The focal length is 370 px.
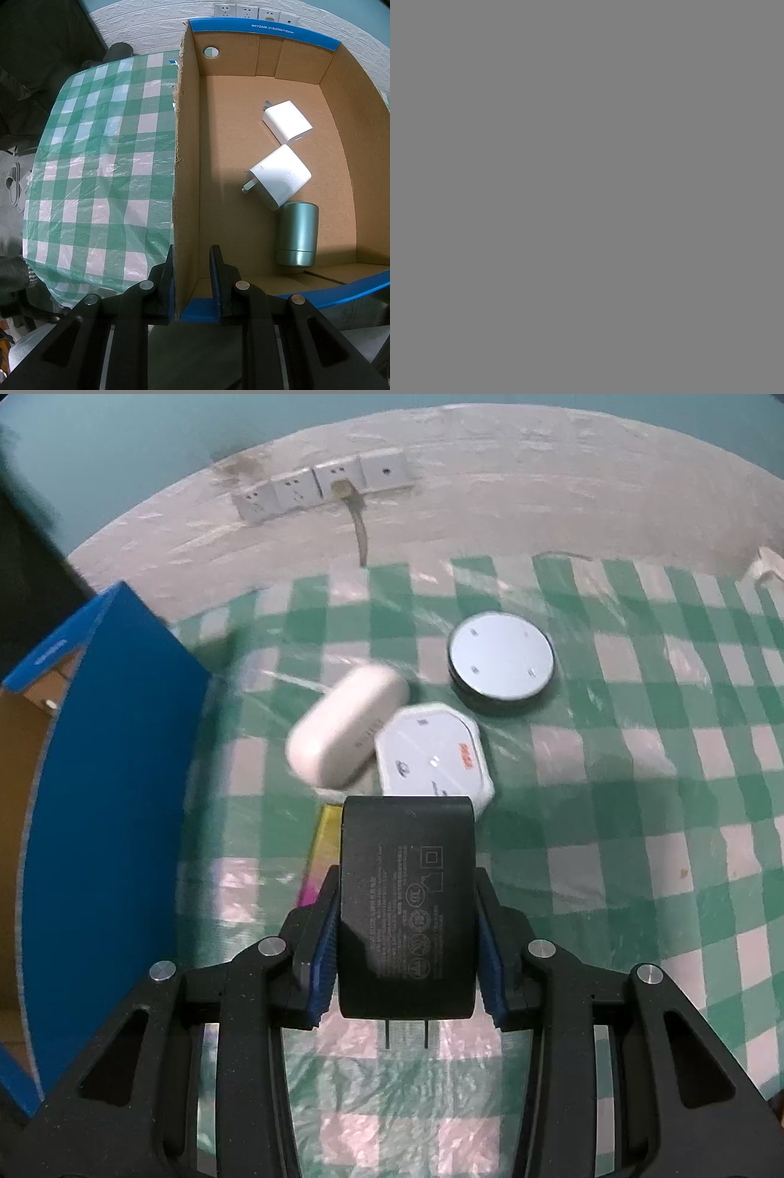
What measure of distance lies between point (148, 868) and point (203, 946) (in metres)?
0.05

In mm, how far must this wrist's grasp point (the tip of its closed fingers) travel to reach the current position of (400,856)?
33

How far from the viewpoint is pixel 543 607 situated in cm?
19.8

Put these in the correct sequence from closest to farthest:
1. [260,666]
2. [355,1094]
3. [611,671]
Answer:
[355,1094] < [611,671] < [260,666]

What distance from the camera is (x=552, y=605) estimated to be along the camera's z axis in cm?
19.7

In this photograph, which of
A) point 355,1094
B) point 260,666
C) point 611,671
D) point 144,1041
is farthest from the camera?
point 260,666

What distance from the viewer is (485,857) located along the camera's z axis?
0.519 ft

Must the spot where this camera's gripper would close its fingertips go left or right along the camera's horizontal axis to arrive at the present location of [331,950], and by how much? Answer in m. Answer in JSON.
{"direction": "left", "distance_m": 0.024}

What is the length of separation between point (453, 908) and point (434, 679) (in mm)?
136

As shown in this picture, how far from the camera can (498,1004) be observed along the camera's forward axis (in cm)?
6.6

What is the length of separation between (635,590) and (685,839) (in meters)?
0.17

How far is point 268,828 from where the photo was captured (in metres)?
0.19

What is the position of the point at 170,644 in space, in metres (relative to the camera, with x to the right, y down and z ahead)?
(-0.141, -0.089, 0.191)

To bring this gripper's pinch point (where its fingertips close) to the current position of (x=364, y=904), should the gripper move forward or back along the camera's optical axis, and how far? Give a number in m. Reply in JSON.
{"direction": "back", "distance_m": 0.029}

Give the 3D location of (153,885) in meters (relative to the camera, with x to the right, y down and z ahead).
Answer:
(-0.130, 0.053, 0.165)

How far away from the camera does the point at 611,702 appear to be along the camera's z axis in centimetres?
16.6

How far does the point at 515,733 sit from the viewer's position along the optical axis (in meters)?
0.17

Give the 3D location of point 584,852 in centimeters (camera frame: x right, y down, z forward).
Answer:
(8.6, 2.9, 14.7)

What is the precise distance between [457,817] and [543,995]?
0.187ft

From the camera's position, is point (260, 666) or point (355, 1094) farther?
point (260, 666)

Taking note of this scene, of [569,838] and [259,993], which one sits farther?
[569,838]

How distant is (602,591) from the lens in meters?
0.19

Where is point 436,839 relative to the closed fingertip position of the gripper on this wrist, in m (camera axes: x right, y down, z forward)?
(0.004, -0.023, -0.024)

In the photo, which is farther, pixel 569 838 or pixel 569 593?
pixel 569 593

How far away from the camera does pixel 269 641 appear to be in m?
0.23

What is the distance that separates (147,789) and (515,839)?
0.19 m

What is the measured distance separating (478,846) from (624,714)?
10.5cm
